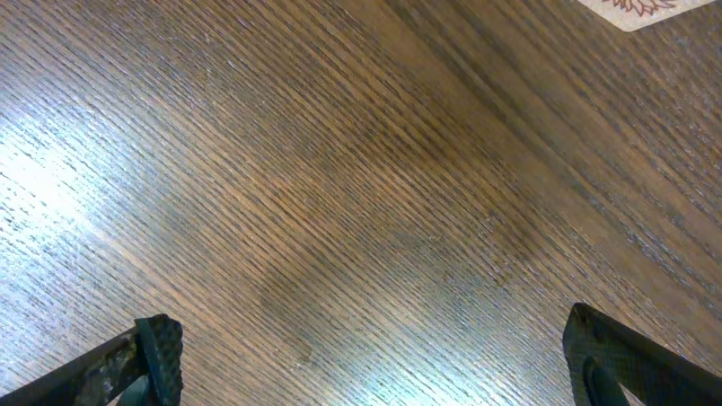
Distance of pixel x=319, y=202 from the lens? Give it in millimeters. Return JSON. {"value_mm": 111}
How much distance separates the camera from pixel x=696, y=152? Give it in millimeters. Return JSON. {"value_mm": 104}
Pixel x=663, y=244 vs pixel x=160, y=353, which is nearer the lens? Return JSON. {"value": "pixel x=160, y=353"}
Which is at less depth: pixel x=47, y=240 or pixel x=605, y=377? Return JSON. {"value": "pixel x=605, y=377"}
Depth of pixel x=640, y=267 from the viewer? Give it in millimeters. Return JSON. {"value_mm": 111}
I need the actual distance from pixel x=663, y=244 to pixel x=640, y=267, not the on-screen one. Give it in millimeters. Return JSON. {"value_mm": 10}
